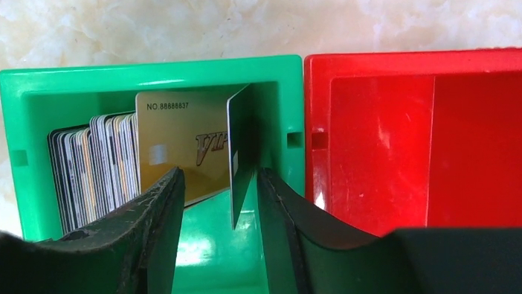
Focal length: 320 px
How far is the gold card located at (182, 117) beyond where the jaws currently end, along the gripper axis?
Around 0.015 metres to go.
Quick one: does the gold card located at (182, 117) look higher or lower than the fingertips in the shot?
The gold card located at (182, 117) is higher in the shot.
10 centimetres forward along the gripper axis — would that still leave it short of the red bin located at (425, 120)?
No.
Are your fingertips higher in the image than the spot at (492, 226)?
Yes.
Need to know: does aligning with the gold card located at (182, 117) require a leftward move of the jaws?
Yes.
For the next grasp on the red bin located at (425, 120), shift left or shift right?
For the red bin located at (425, 120), it's right.
